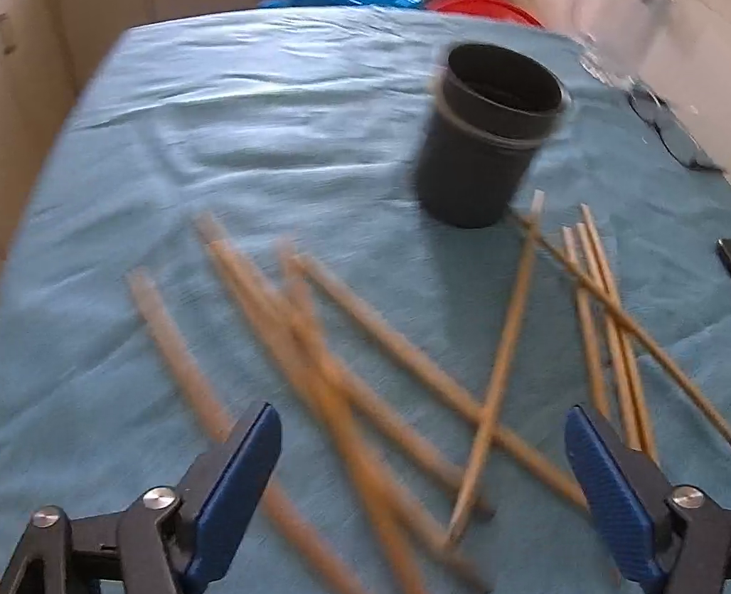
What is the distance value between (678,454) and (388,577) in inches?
7.10

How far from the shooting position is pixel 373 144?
1.033 ft

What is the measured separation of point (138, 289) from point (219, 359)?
7.0 cm

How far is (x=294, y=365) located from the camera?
215mm

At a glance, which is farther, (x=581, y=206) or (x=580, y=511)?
(x=581, y=206)

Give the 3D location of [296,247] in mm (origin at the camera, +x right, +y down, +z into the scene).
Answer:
(-41, -29, 257)

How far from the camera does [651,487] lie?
0.069m

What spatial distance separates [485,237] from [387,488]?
6.67 inches

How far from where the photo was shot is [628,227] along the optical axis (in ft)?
0.976

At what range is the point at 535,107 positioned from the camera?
0.239 metres

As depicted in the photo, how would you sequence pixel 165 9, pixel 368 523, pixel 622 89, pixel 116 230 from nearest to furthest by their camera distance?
pixel 368 523 → pixel 116 230 → pixel 622 89 → pixel 165 9

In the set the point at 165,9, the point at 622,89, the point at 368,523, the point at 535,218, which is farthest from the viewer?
the point at 165,9

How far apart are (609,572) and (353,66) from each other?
44.3 cm

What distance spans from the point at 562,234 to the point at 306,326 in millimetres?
188

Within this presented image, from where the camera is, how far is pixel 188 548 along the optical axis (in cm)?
6.8

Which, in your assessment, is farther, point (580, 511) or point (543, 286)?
point (543, 286)

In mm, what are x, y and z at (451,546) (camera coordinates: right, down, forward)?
(36, 113, 172)

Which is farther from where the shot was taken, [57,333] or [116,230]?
[116,230]

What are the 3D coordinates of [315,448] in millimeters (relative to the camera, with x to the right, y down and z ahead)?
(-25, 70, 196)

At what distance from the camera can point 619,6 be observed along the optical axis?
0.370 m

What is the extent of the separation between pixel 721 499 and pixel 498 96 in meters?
0.296

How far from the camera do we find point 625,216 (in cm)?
30.3

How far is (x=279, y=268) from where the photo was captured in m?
0.248
